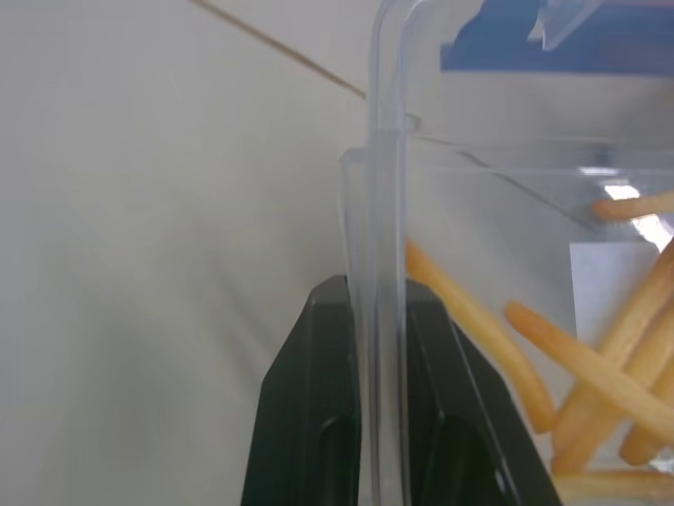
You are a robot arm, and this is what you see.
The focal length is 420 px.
(1) I'd like to know which is nearer the camera: the surface at column 245, row 296 or the surface at column 294, row 357. Answer in a sentence.
Solution: Between the surface at column 245, row 296 and the surface at column 294, row 357, the one that comes first in depth is the surface at column 294, row 357.
(2) Depth of the surface at column 455, row 352 from the viewer in cm? Round it. Answer in a sentence.
Solution: The distance from the camera to the surface at column 455, row 352 is 7 centimetres.
(3) camera to the surface at column 221, row 306 longer than camera to the surface at column 319, row 317? (yes/no)
Solution: Yes.
(4) Find the depth of the surface at column 204, row 267. (Unit: cm) Round it. Answer in a sentence.
Solution: The range from the camera to the surface at column 204, row 267 is 17 centimetres.
